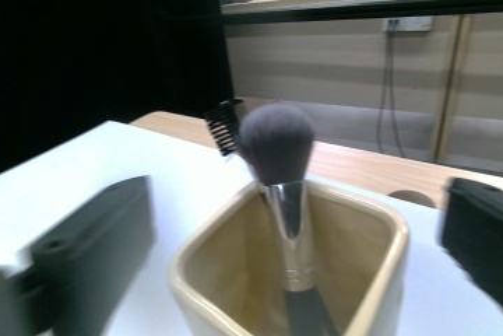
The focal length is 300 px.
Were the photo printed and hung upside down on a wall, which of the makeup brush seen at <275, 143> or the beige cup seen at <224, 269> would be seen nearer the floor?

the makeup brush

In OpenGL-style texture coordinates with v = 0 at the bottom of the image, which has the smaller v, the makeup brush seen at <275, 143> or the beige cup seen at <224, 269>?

the beige cup

